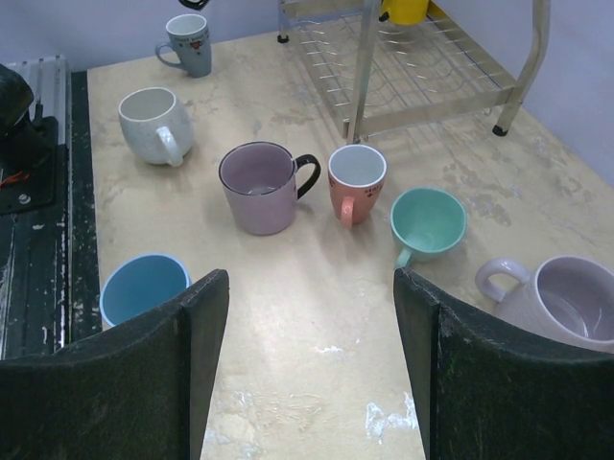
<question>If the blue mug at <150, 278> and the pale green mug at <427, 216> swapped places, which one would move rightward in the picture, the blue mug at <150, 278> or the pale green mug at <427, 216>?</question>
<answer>The blue mug.</answer>
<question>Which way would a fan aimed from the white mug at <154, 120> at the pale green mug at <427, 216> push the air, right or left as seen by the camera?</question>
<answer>Right.</answer>
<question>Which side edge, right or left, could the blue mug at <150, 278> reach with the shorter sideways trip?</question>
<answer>Left.</answer>
